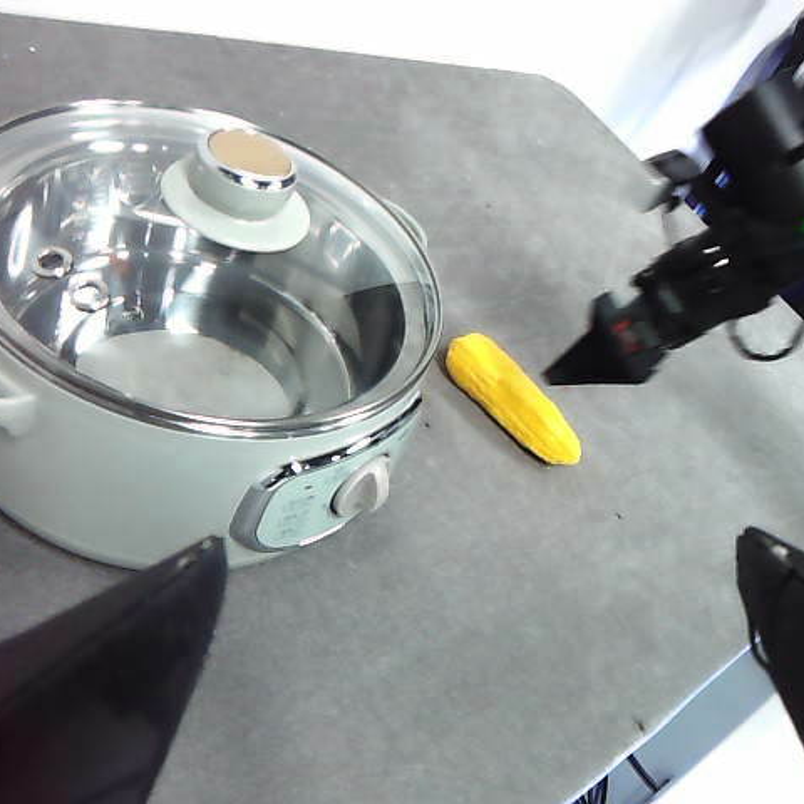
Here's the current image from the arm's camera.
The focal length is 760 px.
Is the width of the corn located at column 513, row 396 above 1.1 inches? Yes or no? Yes
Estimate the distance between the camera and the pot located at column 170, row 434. The scene depth at the pot located at column 170, row 434 is 12.2 inches.
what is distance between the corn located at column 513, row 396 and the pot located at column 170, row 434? In the real scene, the corn located at column 513, row 396 and the pot located at column 170, row 434 are separated by 12.4 inches, point to point.
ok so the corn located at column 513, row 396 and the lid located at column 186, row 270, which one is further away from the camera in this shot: Of the corn located at column 513, row 396 and the lid located at column 186, row 270, the more remote from the camera is the corn.
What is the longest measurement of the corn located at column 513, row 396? Along its longest axis, the corn located at column 513, row 396 measures 5.4 inches.
